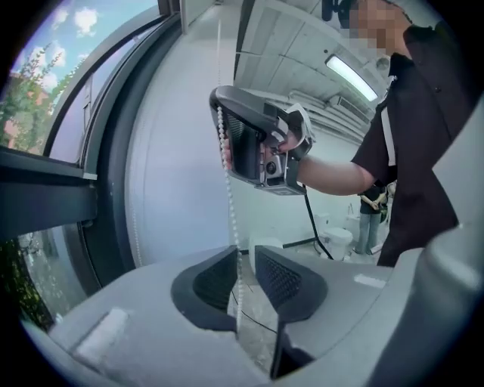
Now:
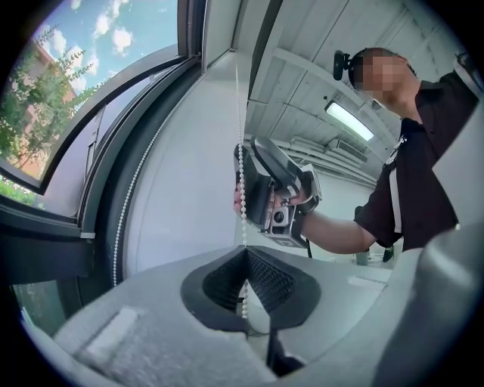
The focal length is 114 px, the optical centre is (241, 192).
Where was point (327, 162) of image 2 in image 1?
[328, 120]
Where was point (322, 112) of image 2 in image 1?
[322, 65]
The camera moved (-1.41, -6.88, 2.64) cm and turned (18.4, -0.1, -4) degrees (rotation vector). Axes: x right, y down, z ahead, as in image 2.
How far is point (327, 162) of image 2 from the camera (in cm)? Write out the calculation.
Match in image 1: (328, 120)
Lens distortion: too large to triangulate
Depth ≈ 195.7 cm
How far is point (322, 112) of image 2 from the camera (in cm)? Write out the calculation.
Match in image 1: (322, 65)
Lens distortion: too large to triangulate
Depth ≈ 127.7 cm
